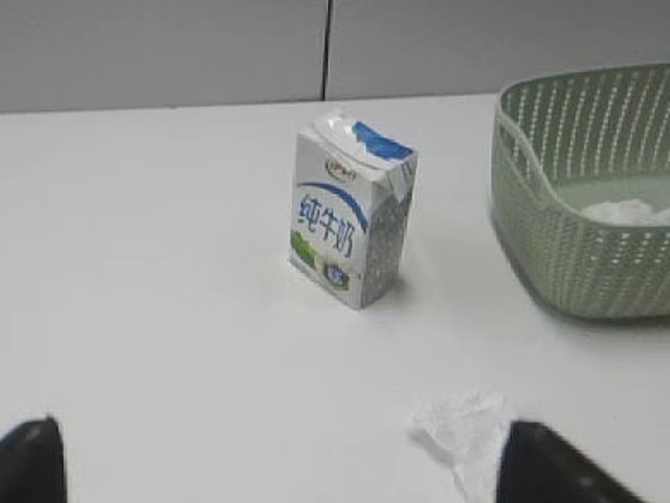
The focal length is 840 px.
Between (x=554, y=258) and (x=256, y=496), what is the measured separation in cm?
22.0

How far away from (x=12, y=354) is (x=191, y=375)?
10.8 centimetres

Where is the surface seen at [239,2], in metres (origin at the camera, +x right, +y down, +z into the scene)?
(-0.075, -0.195, 0.660)

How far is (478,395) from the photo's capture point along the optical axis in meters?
0.478

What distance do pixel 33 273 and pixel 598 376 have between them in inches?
13.99

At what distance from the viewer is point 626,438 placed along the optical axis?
47.6 cm

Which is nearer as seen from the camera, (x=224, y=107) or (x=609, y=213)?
(x=609, y=213)

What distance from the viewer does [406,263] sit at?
1.862 feet

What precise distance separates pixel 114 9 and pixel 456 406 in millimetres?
400

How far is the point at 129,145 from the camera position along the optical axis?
647 millimetres

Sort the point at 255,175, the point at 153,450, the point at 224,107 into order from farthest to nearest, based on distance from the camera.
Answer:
the point at 224,107, the point at 255,175, the point at 153,450

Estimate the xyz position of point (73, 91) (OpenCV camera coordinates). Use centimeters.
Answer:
(-21.6, -13.2, 68.3)

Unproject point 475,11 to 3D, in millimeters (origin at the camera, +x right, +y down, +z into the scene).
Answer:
(114, -197, 707)

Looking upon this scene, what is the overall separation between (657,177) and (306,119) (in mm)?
266

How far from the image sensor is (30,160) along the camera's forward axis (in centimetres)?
62.6

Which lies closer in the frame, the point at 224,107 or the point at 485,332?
the point at 485,332

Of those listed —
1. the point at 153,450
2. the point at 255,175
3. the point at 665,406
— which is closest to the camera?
the point at 153,450

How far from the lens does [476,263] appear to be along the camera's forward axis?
1.875ft

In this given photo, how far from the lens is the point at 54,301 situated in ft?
1.712

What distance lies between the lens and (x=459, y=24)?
713mm

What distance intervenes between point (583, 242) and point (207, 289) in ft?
0.749

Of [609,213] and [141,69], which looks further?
[141,69]

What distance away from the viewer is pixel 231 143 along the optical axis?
65.6cm
